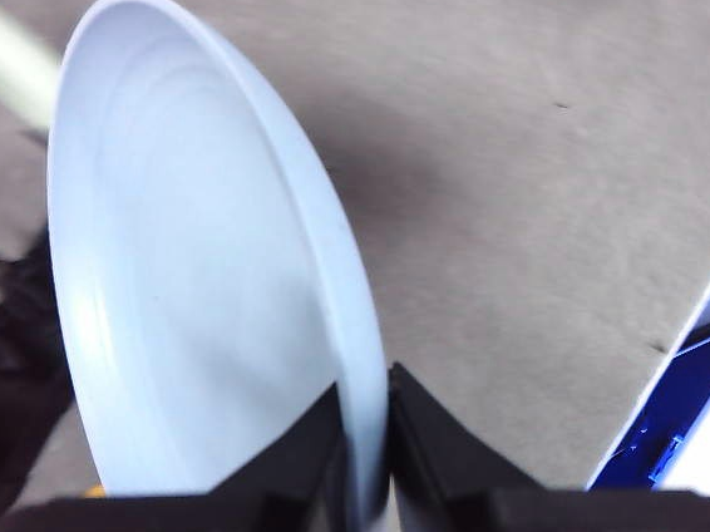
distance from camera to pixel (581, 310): 34.3 centimetres.
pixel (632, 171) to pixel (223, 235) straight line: 27.3 centimetres.
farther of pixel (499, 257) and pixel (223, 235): Pixel (499, 257).
